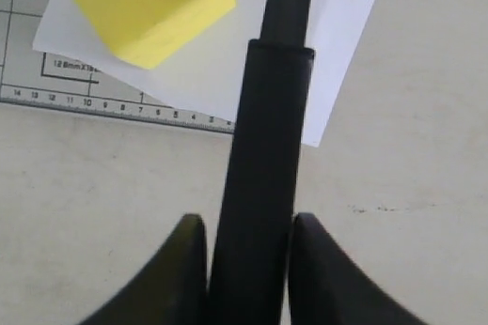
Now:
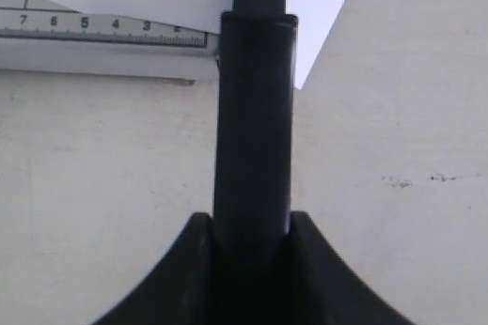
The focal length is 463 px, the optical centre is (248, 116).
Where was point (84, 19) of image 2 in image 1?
[175, 112]
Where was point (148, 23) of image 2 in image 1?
[212, 118]
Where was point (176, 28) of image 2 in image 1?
[228, 122]
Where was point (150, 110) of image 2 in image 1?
[208, 151]
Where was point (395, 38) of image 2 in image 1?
[368, 116]
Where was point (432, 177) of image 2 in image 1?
[378, 208]
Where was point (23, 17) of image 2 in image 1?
[140, 108]
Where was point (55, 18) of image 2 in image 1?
[158, 110]
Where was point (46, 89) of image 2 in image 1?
[144, 133]
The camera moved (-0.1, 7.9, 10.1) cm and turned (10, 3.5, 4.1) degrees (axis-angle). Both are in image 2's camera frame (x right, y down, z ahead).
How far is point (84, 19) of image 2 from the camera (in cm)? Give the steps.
Match in image 1: (175, 112)
Lens distortion: small
Corrected for the turn = (175, 112) rotated by (-10, -3.5, -4.1) degrees = (147, 200)
Parallax in y = 200 - 19 = 181 px
Pixels from centre = 200 - 116 = 84 px
Depth = (focal length · move down - pixels from centre · move ahead) / parallax = (463 · 7.9 - 84 · 10.1) / 181 = (3657.7 - 848.4) / 181 = 2809.3 / 181 = 15.5 cm
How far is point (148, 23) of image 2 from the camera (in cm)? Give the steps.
Match in image 1: (212, 118)
Lens distortion: small
Corrected for the turn = (212, 118) rotated by (-10, -3.5, -4.1) degrees = (186, 204)
Parallax in y = 204 - 23 = 181 px
Pixels from centre = 204 - 116 = 88 px
Depth = (focal length · move down - pixels from centre · move ahead) / parallax = (463 · 7.9 - 88 · 10.1) / 181 = (3657.7 - 888.8) / 181 = 2768.9 / 181 = 15.3 cm
